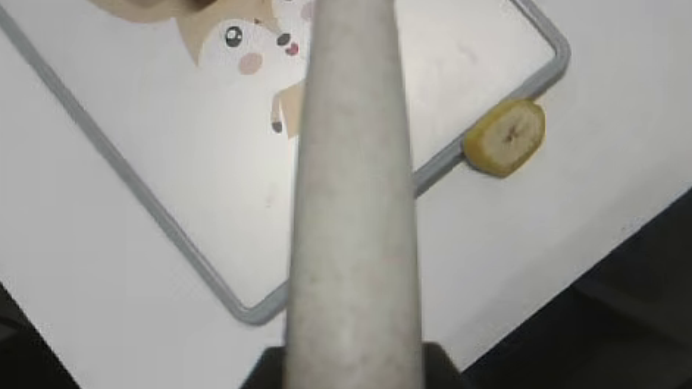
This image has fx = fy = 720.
- Not the length, the width: how wide is the stuck slice at pixel (503,140)?
a: 4.3 cm
b: 2.5 cm
- a
- How far away from the viewer does the stuck slice at pixel (503,140) sit?
a: 62.3 cm
b: 21.3 cm
c: 12.4 cm
d: 36.4 cm
- d
